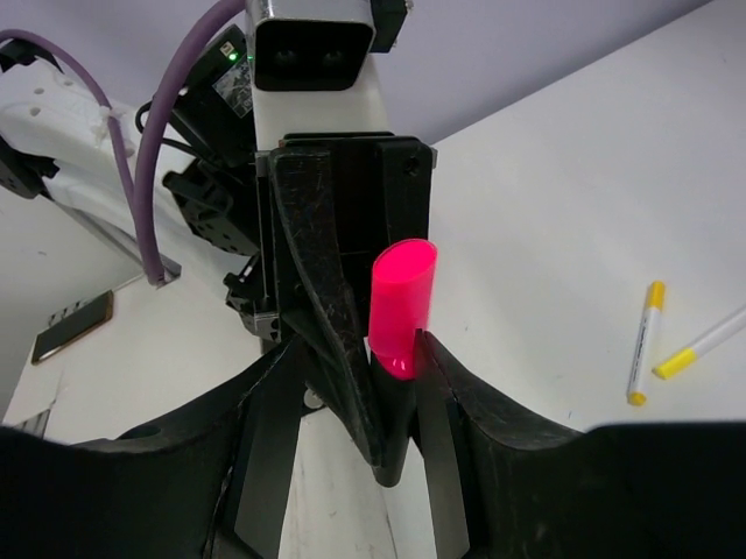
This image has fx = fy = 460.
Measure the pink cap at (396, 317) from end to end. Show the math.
Real size: about 4.3 cm
Endpoints: (389, 371), (408, 240)
Size in pixels = sqrt((408 - 389)^2 + (371 - 240)^2) = 132 px
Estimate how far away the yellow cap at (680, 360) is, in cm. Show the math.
Real size: about 3.6 cm
Endpoints: (658, 375), (694, 352)
Size in pixels = sqrt((694 - 658)^2 + (375 - 352)^2) = 43 px
Depth = focal length * real size / size in pixels = 460 * 3.6 / 43 = 38.5 cm
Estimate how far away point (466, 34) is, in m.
0.632
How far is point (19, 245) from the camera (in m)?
0.698
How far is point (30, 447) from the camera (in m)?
0.035
